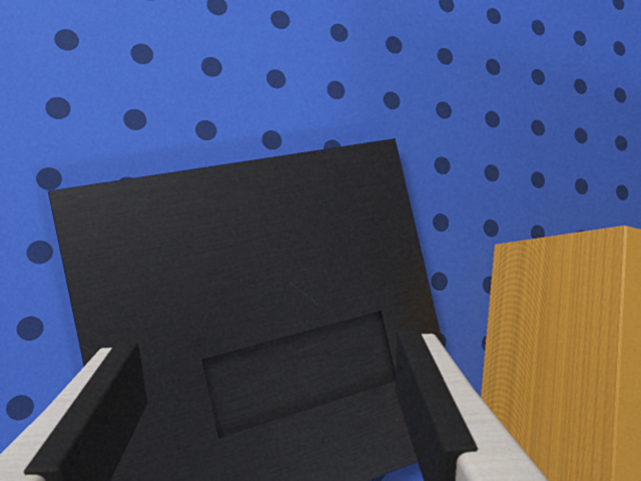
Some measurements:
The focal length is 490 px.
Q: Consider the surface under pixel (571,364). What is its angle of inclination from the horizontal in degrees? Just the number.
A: 90
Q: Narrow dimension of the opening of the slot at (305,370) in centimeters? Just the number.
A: 4
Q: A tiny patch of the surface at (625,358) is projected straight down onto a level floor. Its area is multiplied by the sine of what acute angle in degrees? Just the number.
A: 89
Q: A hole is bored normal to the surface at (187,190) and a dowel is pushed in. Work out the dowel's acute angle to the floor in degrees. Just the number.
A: 90
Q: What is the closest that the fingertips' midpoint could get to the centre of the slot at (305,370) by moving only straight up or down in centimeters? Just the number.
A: 4
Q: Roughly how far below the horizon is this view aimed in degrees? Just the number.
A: 72
